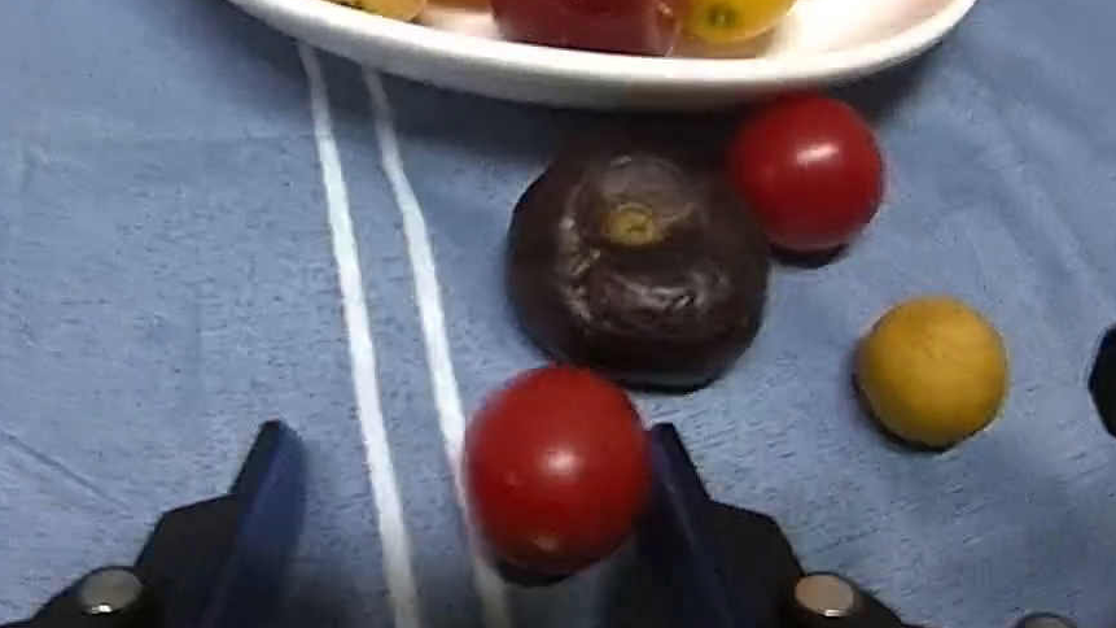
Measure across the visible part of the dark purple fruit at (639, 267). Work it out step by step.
Real span ≈ 4.4 cm
Edges: (511, 224), (764, 309)
Span in the image = √((764 − 511)² + (309 − 224)²) = 267 px
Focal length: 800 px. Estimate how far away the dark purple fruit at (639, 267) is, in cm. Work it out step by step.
Depth = focal length × real span ÷ span in the image = 800 × 4.4 ÷ 267 = 13.2 cm
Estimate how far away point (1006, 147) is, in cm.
16.7
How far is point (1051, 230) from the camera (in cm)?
15.3
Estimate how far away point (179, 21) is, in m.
0.184
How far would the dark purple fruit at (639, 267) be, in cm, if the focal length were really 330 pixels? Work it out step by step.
Depth = focal length × real span ÷ span in the image = 330 × 4.4 ÷ 267 = 5.4 cm
